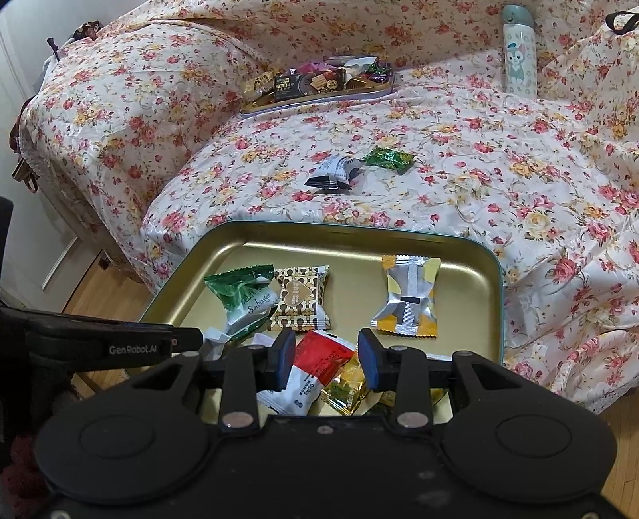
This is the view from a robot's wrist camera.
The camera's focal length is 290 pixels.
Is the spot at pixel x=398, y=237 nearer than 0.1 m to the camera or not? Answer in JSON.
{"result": false}

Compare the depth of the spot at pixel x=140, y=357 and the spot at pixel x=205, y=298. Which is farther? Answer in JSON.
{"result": "spot at pixel x=205, y=298"}

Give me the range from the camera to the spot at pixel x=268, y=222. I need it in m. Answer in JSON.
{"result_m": 0.316}

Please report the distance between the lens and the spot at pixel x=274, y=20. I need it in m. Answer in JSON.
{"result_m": 0.492}

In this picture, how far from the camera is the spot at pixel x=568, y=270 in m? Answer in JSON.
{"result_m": 0.198}

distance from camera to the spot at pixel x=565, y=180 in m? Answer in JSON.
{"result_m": 0.255}

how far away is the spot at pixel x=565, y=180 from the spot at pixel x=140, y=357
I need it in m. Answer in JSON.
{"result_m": 0.419}

